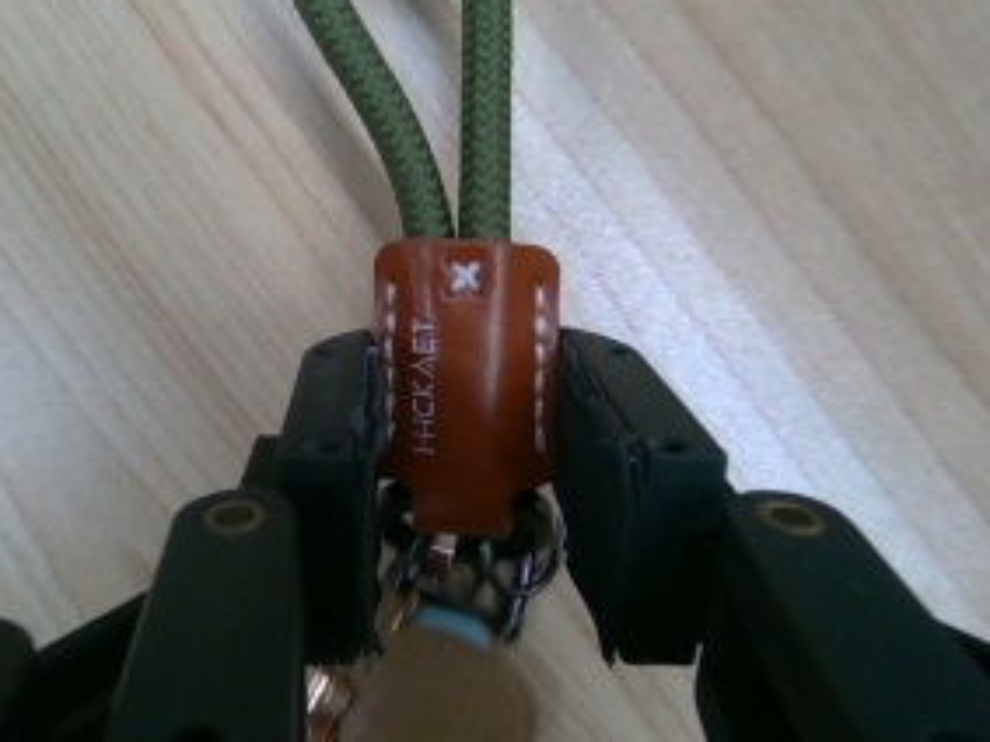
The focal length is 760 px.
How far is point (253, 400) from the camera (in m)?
0.131
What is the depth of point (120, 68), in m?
0.132
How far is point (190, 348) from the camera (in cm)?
13.1
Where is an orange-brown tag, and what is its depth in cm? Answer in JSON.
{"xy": [467, 292], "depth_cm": 9.2}
